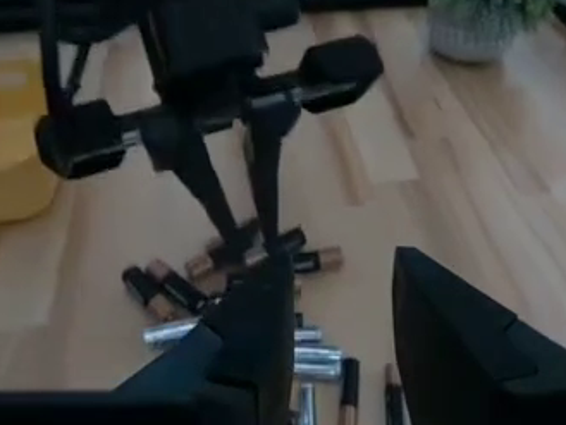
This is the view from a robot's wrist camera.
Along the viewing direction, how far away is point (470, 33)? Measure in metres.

0.53 m.

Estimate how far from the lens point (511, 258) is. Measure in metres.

0.39 m.

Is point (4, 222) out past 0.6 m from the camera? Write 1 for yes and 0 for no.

0

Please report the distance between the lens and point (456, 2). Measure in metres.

0.51 m.

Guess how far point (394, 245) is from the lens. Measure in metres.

0.40 m.

